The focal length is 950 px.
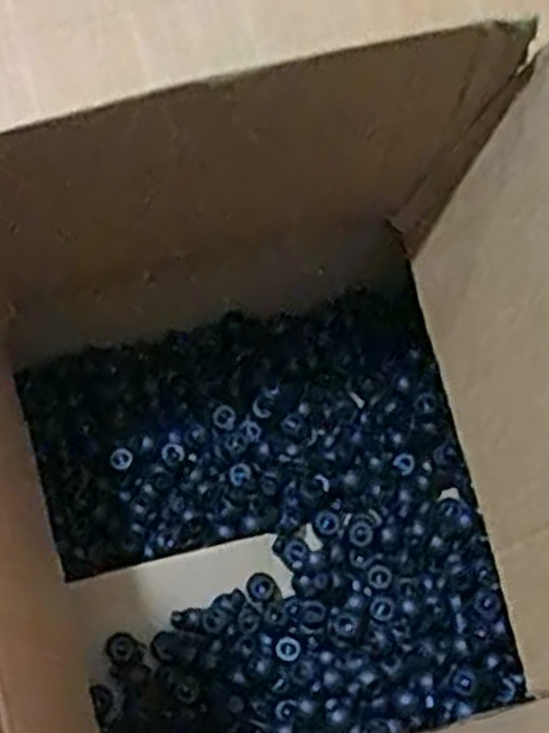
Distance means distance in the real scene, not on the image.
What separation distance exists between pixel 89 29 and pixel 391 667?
0.497m

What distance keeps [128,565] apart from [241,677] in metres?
0.095

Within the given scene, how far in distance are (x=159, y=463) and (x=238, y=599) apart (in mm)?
99

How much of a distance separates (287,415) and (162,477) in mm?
86

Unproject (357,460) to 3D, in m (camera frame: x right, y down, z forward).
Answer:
(0.049, 0.059, 0.579)

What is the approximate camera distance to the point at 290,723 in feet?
1.638

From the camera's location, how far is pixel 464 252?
19.93 inches

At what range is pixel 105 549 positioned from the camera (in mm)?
554

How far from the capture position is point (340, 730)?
496 millimetres

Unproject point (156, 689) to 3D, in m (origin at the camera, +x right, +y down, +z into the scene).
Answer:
(-0.067, 0.183, 0.514)

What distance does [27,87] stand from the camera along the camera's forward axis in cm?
71.2

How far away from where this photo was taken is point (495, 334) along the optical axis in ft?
1.611

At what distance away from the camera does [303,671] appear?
51.5 centimetres

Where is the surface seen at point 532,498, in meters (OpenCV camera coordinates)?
(0.124, 0.066, 0.466)

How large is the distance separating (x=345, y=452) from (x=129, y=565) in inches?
5.80

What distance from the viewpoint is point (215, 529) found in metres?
0.562

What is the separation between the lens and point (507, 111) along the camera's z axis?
1.561 feet
